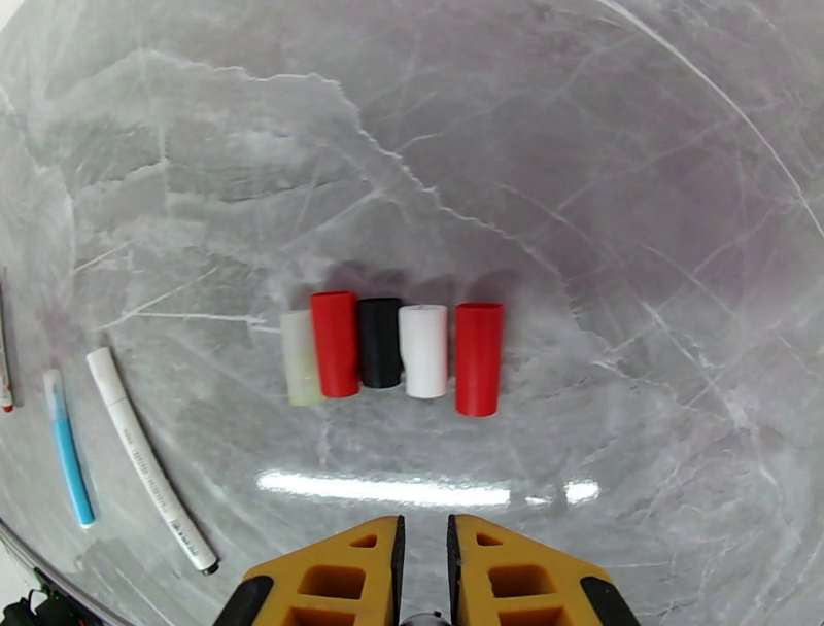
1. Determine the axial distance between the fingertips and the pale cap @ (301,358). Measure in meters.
roughly 0.079 m
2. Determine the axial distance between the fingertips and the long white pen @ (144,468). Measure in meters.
roughly 0.073 m
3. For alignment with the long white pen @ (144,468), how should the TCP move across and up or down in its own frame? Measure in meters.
left 0.156 m, then down 0.078 m
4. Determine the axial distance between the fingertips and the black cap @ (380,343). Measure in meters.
roughly 0.074 m
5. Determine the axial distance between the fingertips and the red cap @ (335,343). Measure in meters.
roughly 0.075 m
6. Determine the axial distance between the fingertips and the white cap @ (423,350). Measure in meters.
roughly 0.070 m
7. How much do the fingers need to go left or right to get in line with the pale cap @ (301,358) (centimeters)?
left 4.9 cm
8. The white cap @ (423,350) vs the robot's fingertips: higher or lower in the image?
higher
